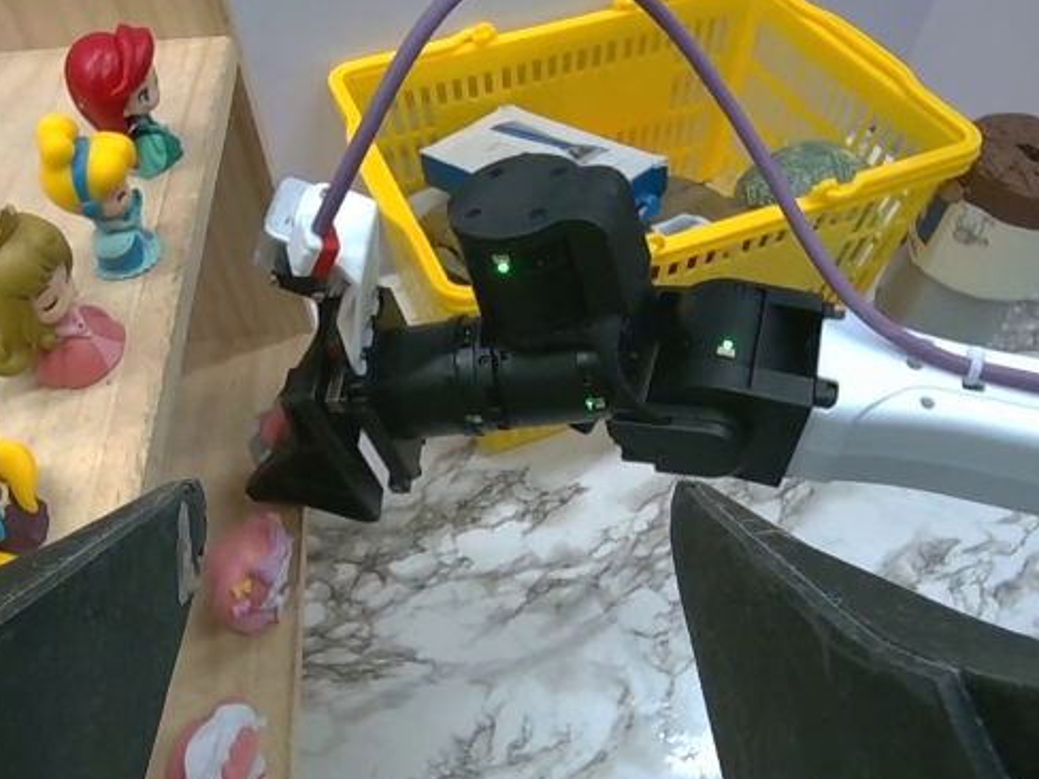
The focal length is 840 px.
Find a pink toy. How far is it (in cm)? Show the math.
Pixel: (216, 767)
Endpoints: (167, 770), (265, 770)
Size in the image = 265 - 167 = 98 px
True size: about 4.3 cm
Distance from the camera = focal length * true size / size in the image = 840 * 4.3 / 98 = 36.9 cm
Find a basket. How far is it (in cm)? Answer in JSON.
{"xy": [603, 71], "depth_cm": 81.8}
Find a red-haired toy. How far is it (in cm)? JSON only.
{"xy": [111, 75], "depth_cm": 30.5}
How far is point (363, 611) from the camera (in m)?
0.671
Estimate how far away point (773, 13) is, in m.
0.792
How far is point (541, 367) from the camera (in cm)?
36.7
